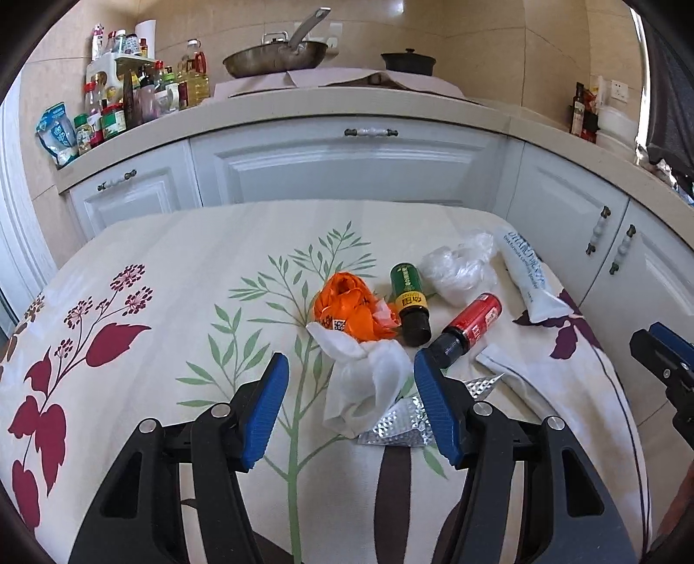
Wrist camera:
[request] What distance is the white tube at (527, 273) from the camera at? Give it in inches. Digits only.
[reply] 8.1
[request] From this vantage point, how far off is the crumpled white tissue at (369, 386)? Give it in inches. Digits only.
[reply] 4.7
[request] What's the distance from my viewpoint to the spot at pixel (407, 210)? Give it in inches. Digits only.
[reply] 13.7
